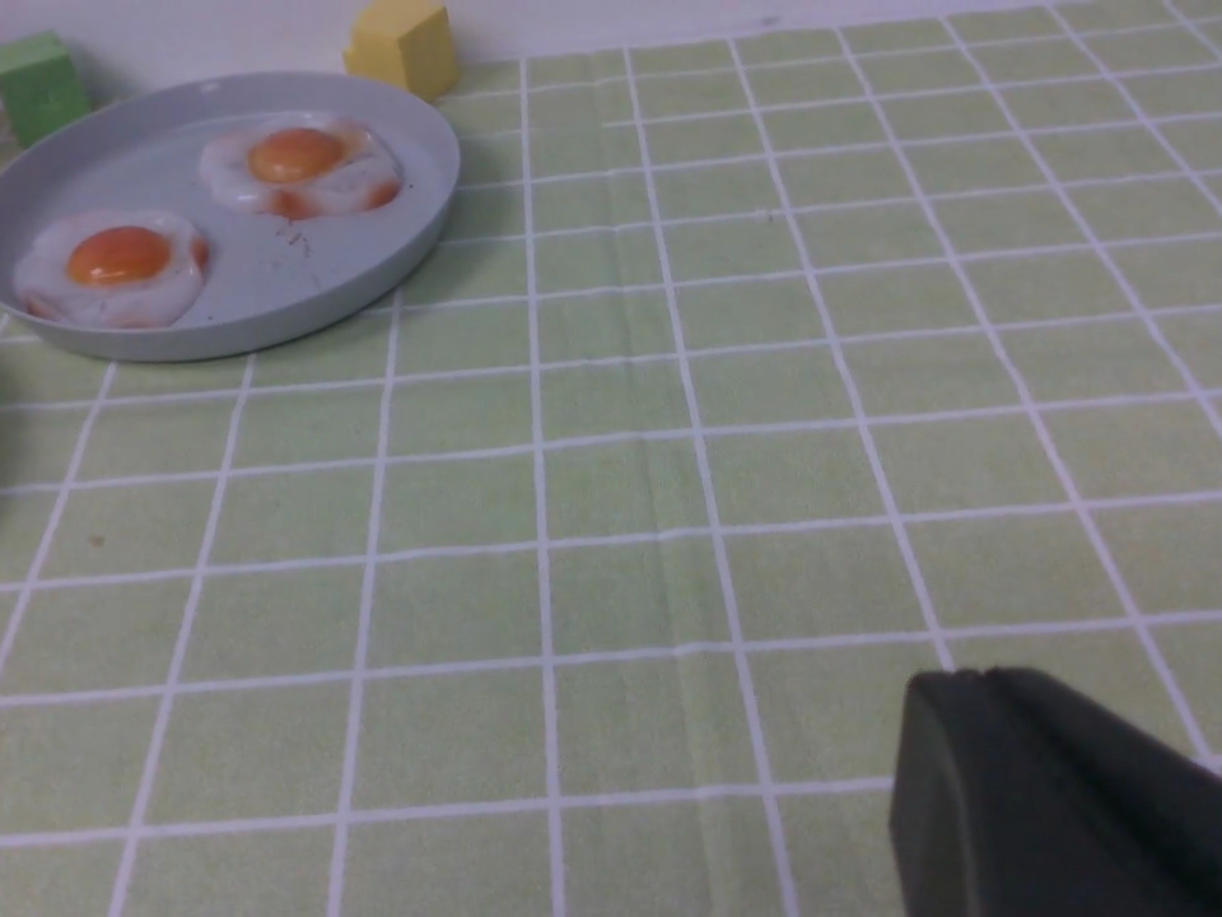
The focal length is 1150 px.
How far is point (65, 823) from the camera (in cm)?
27.0
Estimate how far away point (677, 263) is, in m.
0.41
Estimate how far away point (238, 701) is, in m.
0.29
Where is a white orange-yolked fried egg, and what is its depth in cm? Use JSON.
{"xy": [301, 167], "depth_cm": 46.9}
